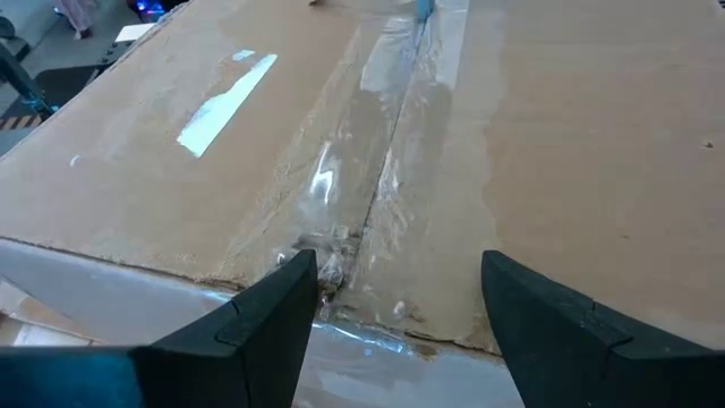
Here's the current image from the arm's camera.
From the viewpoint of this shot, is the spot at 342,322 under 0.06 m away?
Nope.
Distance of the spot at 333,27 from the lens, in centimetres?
23.9 cm.
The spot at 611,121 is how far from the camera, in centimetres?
15.6 cm.
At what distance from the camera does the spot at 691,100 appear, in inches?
6.3 in.
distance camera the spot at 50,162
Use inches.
6.9 in.
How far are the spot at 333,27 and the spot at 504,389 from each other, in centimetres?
22.4 cm.
